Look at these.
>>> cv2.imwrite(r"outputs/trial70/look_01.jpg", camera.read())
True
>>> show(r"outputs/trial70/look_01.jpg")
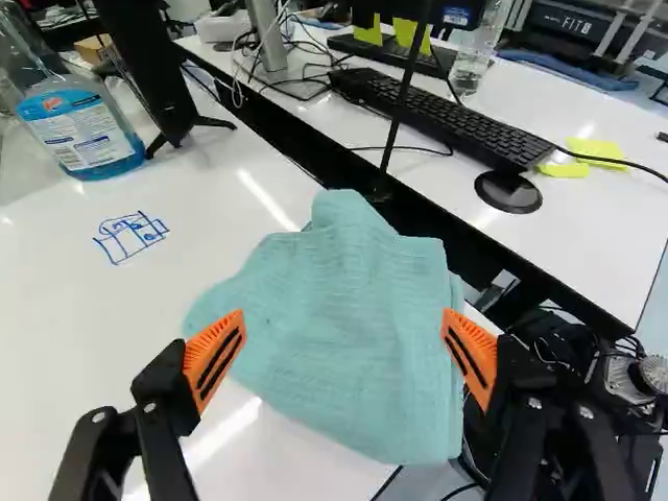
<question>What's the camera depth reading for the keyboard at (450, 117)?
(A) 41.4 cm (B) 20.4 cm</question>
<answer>(A)</answer>
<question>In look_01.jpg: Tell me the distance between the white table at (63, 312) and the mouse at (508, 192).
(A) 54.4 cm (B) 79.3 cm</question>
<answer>(A)</answer>
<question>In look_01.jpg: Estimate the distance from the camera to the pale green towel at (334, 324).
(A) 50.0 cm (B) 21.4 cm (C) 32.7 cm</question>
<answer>(B)</answer>
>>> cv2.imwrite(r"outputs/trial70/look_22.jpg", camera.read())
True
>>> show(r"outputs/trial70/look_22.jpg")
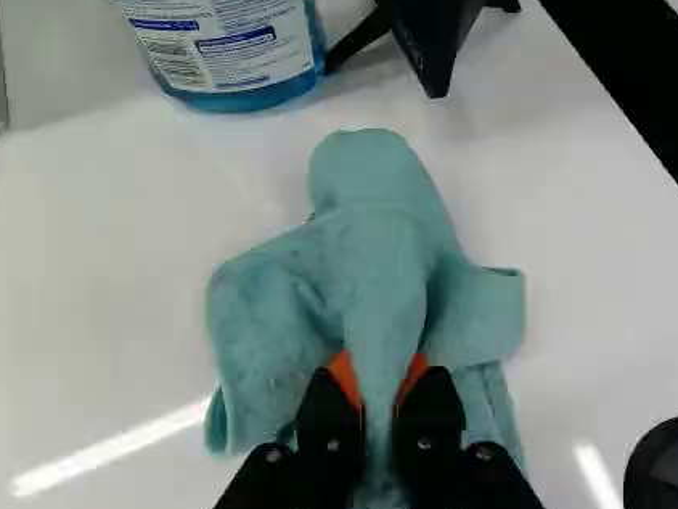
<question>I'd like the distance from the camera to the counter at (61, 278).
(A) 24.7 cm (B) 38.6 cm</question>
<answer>(A)</answer>
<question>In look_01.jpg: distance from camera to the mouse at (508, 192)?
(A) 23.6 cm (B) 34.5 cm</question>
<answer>(B)</answer>
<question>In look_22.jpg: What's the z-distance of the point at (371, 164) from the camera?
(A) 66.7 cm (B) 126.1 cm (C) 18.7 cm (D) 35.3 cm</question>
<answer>(C)</answer>
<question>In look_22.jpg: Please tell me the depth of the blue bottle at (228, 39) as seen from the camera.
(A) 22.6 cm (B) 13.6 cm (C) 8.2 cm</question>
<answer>(A)</answer>
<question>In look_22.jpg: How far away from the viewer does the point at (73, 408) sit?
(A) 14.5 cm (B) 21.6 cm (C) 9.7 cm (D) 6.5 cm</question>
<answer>(B)</answer>
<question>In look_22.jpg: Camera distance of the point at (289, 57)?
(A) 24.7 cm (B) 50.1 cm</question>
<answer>(A)</answer>
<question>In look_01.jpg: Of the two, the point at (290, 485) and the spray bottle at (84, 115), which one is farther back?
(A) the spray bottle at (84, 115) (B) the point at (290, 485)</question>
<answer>(A)</answer>
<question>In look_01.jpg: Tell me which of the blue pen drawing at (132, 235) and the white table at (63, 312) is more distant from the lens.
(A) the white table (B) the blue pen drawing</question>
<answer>(B)</answer>
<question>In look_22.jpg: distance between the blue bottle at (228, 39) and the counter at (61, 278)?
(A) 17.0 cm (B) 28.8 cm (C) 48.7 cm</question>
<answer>(A)</answer>
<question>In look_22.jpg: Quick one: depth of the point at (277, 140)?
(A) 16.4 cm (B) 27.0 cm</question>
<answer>(B)</answer>
